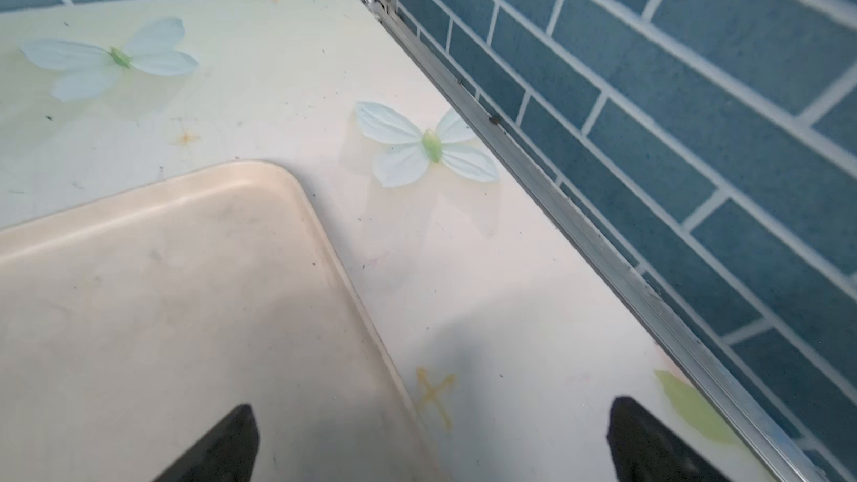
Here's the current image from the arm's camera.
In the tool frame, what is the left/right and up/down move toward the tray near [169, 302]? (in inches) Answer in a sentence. It's 4.7 inches to the left and 0.9 inches down in the gripper's frame.
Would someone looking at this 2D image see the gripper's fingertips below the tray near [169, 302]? Yes.
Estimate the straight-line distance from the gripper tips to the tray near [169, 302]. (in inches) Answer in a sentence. The tray is located 5.5 inches from the end effector's fingertips.
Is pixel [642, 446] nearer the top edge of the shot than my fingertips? No.
